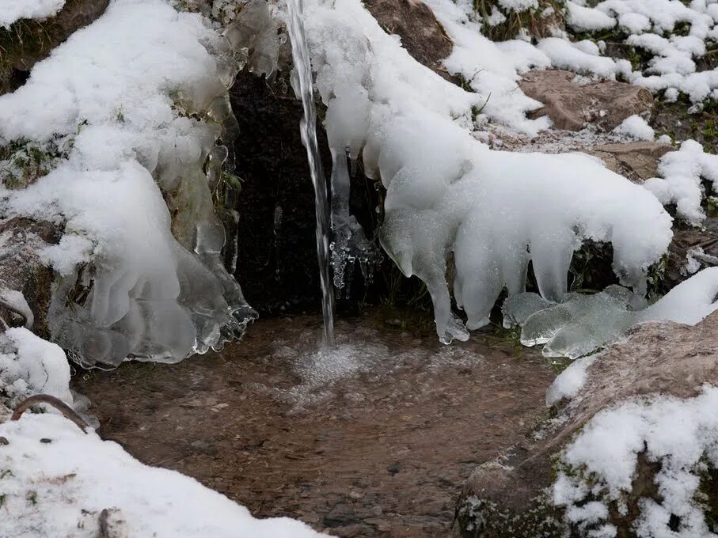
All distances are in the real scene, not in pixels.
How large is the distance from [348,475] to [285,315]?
1.46m

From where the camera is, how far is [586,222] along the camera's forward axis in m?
3.47

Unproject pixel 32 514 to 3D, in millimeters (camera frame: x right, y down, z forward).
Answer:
(-655, 493, 1685)

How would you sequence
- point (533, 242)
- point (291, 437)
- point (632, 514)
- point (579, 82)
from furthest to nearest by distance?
point (579, 82)
point (533, 242)
point (291, 437)
point (632, 514)

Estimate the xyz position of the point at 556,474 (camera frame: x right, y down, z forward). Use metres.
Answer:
(0.43, 0.45, 1.84)

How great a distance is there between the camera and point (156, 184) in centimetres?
314

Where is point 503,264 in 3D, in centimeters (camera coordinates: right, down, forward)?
(60, -2, 345)

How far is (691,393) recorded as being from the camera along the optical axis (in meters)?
1.84

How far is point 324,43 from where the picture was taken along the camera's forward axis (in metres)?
3.55

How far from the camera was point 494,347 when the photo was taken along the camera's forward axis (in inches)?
139

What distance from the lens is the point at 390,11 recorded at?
458cm

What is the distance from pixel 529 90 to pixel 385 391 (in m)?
2.32

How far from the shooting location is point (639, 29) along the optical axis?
558 centimetres

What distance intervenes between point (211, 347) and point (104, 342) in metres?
0.54

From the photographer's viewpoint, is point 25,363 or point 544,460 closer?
point 544,460

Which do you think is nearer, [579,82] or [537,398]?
[537,398]

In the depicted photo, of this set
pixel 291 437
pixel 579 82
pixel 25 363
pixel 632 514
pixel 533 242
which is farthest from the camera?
pixel 579 82

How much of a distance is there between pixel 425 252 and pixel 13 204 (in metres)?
1.59

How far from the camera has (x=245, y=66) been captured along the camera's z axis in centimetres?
355

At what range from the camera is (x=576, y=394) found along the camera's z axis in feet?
7.31

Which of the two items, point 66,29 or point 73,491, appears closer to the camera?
point 73,491

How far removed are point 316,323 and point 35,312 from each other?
1.38 meters

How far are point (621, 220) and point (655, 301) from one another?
0.40 meters
